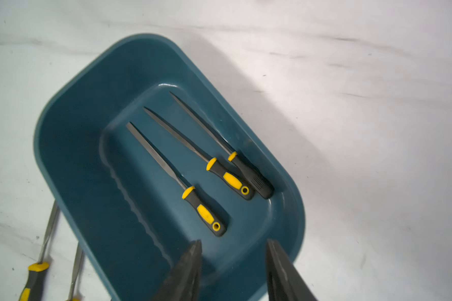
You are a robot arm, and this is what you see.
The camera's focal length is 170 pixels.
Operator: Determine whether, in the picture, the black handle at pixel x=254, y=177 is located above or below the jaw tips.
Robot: Above.
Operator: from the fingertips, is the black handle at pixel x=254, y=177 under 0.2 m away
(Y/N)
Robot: Y.
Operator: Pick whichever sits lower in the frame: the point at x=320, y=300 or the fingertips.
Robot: The point at x=320, y=300.
